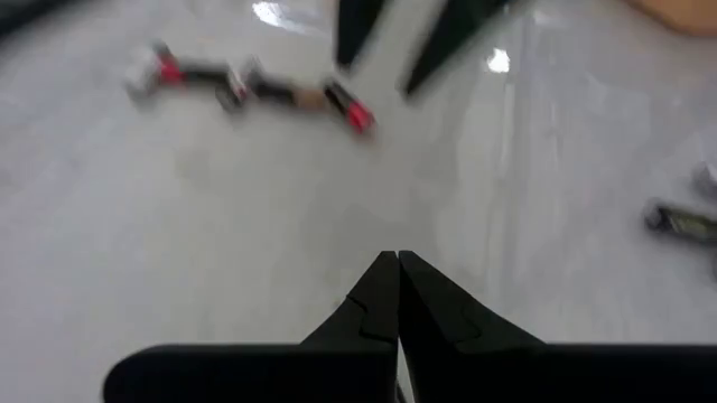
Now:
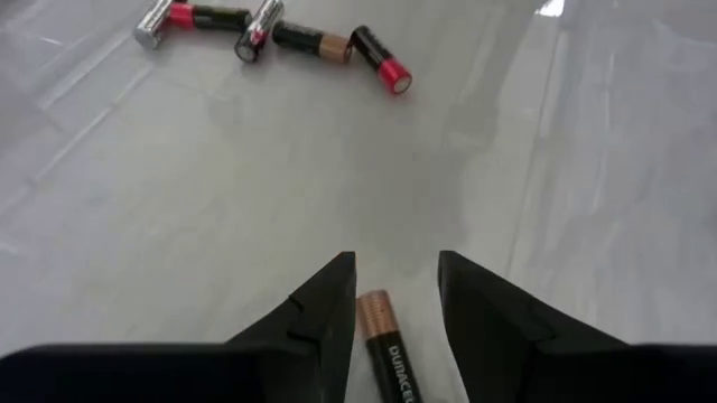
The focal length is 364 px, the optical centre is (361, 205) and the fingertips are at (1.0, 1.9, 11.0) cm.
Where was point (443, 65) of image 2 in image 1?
[405, 115]
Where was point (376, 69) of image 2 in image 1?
[346, 119]
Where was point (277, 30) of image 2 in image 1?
[257, 86]
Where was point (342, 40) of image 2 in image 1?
[316, 94]
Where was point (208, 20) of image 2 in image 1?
[194, 76]
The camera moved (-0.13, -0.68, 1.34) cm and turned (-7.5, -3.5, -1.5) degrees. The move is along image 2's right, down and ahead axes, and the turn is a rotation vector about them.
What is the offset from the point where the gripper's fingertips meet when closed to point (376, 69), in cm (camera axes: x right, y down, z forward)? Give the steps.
In image 1: (346, 119)
Lens distortion: small
With the camera's turn undone = (346, 119) rotated by (7.5, 3.5, 1.5) degrees = (371, 67)
Shift in x = 371 - 376 = -5 px, too small to triangulate
Depth ~ 20.6 cm
Right of the camera = (x - centre x) * depth / focal length = (376 - 361) * 20.6 / 364 = 0.8 cm
Down from the camera = (y - centre y) * depth / focal length = (69 - 205) * 20.6 / 364 = -7.7 cm
Offset = (right, down, depth) - fingertips = (0.8, -7.7, 20.6) - (1.0, 1.9, 11.0) = (-0.2, -9.6, 9.6) cm
Would the fingertips close on that exact spot? no
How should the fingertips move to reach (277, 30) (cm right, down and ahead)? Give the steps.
In image 1: (257, 86)
Lens distortion: small
With the camera's turn undone = (257, 86) rotated by (7.5, 3.5, 1.5) degrees = (280, 30)
Shift in x = 280 - 277 = 3 px, too small to triangulate
Depth ~ 21.7 cm
Right of the camera = (x - centre x) * depth / focal length = (277 - 361) * 21.7 / 364 = -5.0 cm
Down from the camera = (y - centre y) * depth / focal length = (30 - 205) * 21.7 / 364 = -10.4 cm
Offset = (right, down, depth) - fingertips = (-5.0, -10.4, 21.7) - (1.0, 1.9, 11.0) = (-6.0, -12.3, 10.7) cm
Would the fingertips close on that exact spot? no
